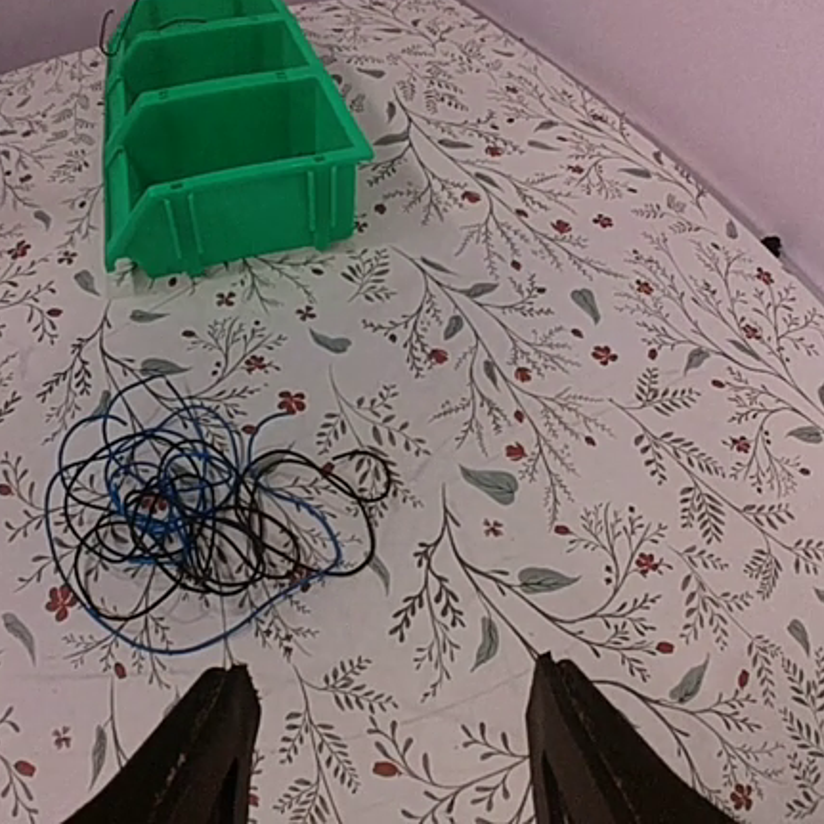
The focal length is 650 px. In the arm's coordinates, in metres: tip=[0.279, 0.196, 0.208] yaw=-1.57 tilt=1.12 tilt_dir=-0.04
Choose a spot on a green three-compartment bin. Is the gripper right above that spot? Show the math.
Green three-compartment bin: pixel (238, 146)
Where the gripper would land: (355, 764)
Gap right in the picture: about -0.093 m
Gap up in the picture: about 0.406 m
Picture right, in the arm's axes = (cos(yaw), sin(yaw)) = (cos(-1.57), sin(-1.57)) = (0.001, -1.000)
Picture up, in the arm's axes = (-sin(yaw), cos(yaw)) = (1.000, 0.001)
Move = gap right * picture right + gap up * picture up = -0.093 * (0.001, -1.000) + 0.406 * (1.000, 0.001) = (0.406, 0.093) m
Target = tip + move = (0.279, 0.196) + (0.406, 0.093) = (0.685, 0.289) m
Distance to move = sqrt(0.406^2 + 0.093^2) = 0.417 m
Lined up (within 0.02 m)? 0.417 >= 0.02, so no
